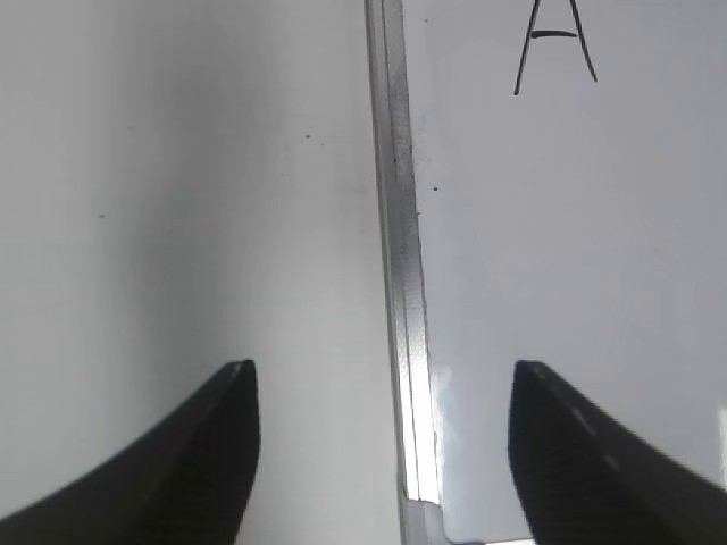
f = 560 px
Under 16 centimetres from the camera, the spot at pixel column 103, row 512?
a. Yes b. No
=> a
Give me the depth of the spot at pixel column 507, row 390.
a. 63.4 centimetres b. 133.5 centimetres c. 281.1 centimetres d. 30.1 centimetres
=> d
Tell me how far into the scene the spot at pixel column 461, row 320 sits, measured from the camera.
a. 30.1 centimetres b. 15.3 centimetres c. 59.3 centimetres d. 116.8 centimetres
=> a
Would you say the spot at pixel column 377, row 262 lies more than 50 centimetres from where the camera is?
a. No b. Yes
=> a
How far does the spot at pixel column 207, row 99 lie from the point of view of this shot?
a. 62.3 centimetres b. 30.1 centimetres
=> b
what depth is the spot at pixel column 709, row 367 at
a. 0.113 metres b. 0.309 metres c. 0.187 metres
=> b
